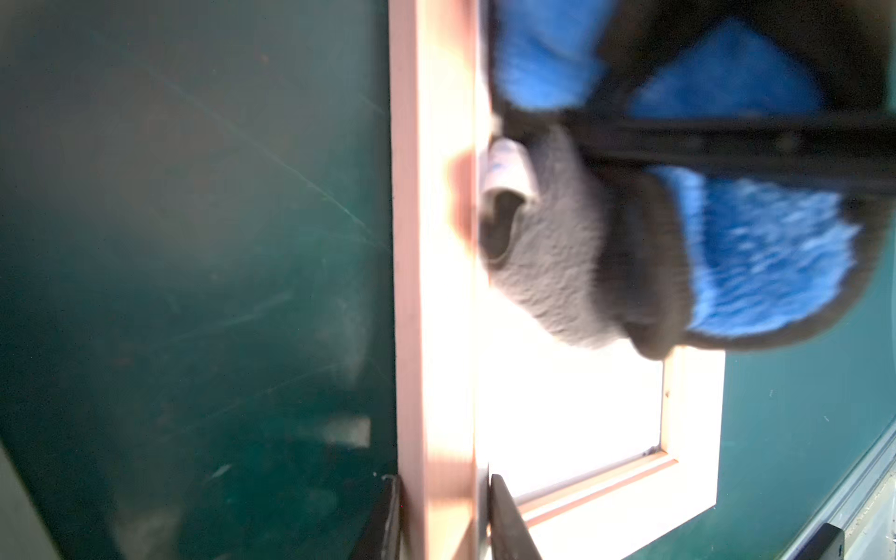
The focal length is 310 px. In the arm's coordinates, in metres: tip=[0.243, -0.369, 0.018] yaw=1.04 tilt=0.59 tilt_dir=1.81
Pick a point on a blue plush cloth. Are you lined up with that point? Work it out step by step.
Blue plush cloth: pixel (766, 236)
Going straight down, the gripper lands at: (444, 467)
Offset right in the image ~ 0.036 m
Offset up in the image ~ 0.062 m
Image right, in the arm's axes = (cos(yaw), sin(yaw)) = (cos(1.04), sin(1.04)) = (0.506, 0.862)
Image up, in the arm's axes = (-sin(yaw), cos(yaw)) = (-0.862, 0.506)
Move = offset right * image right + offset up * image up = 0.036 * (0.506, 0.862) + 0.062 * (-0.862, 0.506) = (-0.035, 0.062) m
New position = tip + move = (0.243, -0.369) + (-0.035, 0.062) = (0.208, -0.307) m
Distance to move = sqrt((-0.035)**2 + 0.062**2) = 0.071 m
Lined up (within 0.02 m)? 0.071 >= 0.02, so no
